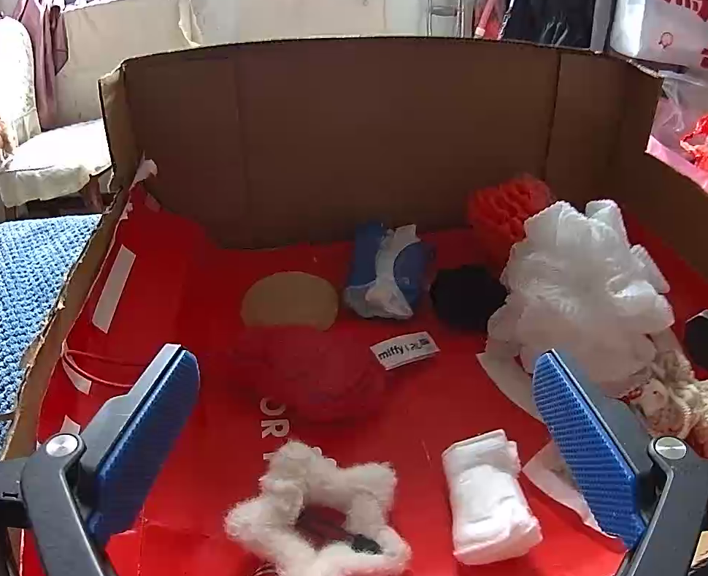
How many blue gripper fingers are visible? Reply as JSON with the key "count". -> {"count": 2}
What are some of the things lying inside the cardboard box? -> fluffy star, white pouf, folded white packet, blue-and-white item, tan disc, red and black bundles
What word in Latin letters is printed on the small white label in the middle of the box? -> miffy
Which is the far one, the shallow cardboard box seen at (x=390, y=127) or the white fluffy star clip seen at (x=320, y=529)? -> the shallow cardboard box
